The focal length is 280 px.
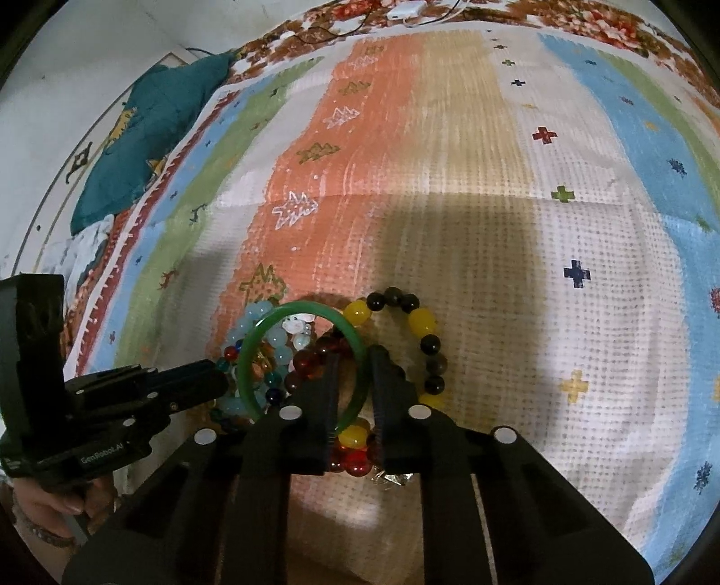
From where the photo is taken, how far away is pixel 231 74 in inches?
20.74

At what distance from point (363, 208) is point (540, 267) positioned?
4.55 inches

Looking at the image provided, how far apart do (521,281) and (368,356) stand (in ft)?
0.280

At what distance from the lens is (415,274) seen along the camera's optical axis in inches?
5.77

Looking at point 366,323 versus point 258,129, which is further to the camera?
point 258,129

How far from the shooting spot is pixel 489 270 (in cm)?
13.2

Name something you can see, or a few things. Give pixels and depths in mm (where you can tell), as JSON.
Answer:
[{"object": "blanket", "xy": [472, 148], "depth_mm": 168}, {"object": "yellow-and-black bracelet", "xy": [419, 332]}, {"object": "teal pillow", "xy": [153, 135], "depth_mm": 409}, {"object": "solid green bangle", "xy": [306, 359]}]

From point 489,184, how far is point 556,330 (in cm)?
9.8

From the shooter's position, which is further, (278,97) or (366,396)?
(278,97)

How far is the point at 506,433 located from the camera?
6.3 centimetres

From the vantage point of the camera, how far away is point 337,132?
0.755 ft

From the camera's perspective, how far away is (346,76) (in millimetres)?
285

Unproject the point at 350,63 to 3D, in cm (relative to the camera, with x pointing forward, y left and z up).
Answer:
(30.0, 1.2, 34.0)

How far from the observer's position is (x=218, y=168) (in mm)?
293

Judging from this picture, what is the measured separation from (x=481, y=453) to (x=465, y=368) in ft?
0.195

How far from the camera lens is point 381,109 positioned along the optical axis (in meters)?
0.225

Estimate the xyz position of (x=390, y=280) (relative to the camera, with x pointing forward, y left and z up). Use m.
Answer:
(0.151, -0.017, 0.008)

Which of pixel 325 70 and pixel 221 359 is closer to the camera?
pixel 221 359
